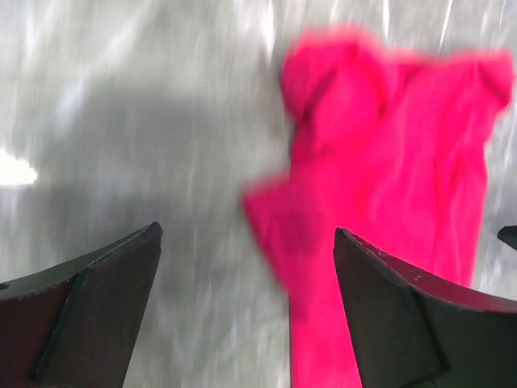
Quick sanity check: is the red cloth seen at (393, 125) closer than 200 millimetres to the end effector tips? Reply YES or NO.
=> YES
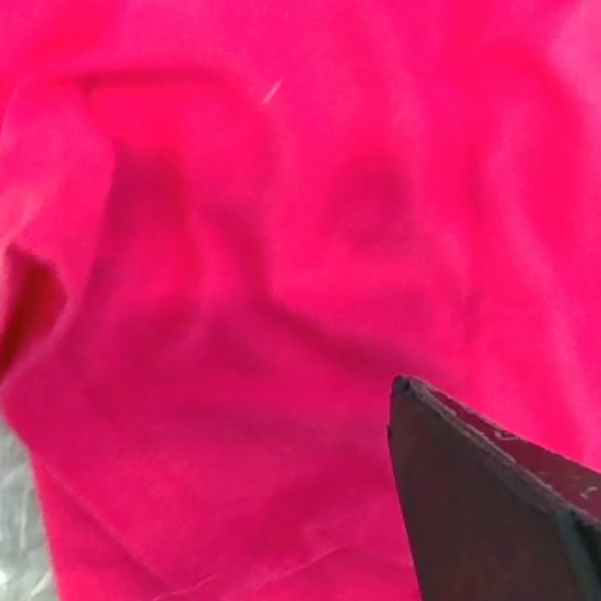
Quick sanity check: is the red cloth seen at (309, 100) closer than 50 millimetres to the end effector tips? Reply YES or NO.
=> NO
